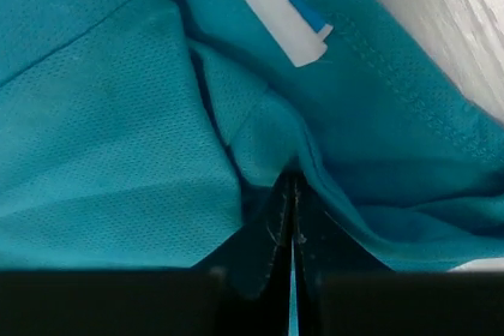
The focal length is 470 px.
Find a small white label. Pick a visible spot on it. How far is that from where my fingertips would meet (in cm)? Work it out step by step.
Where the fingertips would meet: pixel (290, 184), depth ≈ 14.9 cm
Small white label: pixel (286, 12), depth ≈ 11.5 cm
Ahead = object depth - fingertip depth = 11.5 - 14.9 = -3.4 cm
Right of the fingertips ≈ -0.1 cm
Down from the fingertips ≈ -4.7 cm
Total distance = √(ahead² + right² + down²) = √((-3.4)² + (-0.1)² + (-4.7)²) = 5.8 cm
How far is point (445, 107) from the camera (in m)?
0.125
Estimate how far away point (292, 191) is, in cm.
12.8
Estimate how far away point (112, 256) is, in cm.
14.2
